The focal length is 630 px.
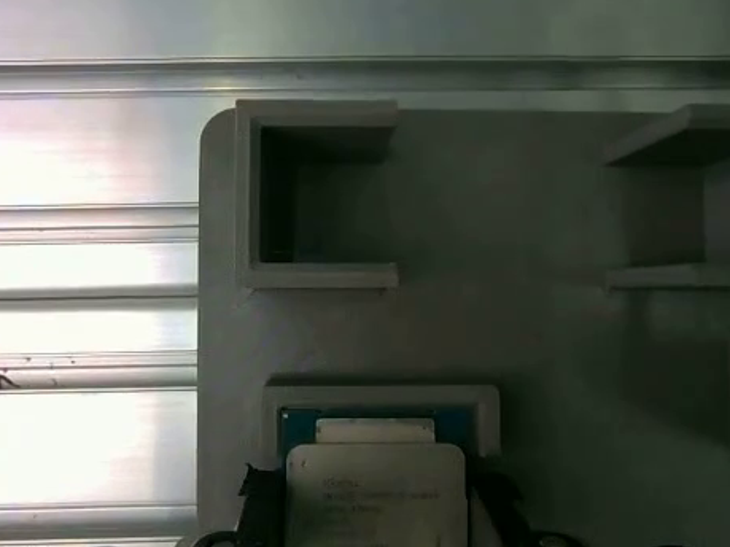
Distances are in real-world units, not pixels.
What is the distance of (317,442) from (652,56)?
139mm

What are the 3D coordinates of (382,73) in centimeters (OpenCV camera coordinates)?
(0.5, -5.6, 17.4)

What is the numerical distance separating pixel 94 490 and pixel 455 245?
0.381ft

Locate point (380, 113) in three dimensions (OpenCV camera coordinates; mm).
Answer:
(3, -33, 129)

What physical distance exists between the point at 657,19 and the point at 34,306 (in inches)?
7.48

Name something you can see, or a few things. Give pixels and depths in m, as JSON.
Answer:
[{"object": "cpu", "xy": [376, 525], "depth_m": 0.150}]

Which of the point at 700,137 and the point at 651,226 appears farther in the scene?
the point at 651,226

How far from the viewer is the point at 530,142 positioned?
6.64 inches

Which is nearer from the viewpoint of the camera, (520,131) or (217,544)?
(217,544)

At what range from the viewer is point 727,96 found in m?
0.180

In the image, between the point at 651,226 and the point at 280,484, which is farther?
the point at 651,226

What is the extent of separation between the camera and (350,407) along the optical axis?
6.08 inches

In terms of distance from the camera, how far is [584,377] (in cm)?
16.9

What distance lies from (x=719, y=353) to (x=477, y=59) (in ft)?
0.337

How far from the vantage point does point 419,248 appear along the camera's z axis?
6.56 inches

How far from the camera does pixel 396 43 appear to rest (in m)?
0.173

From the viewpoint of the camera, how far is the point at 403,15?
17.3cm

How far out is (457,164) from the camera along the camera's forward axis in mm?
168
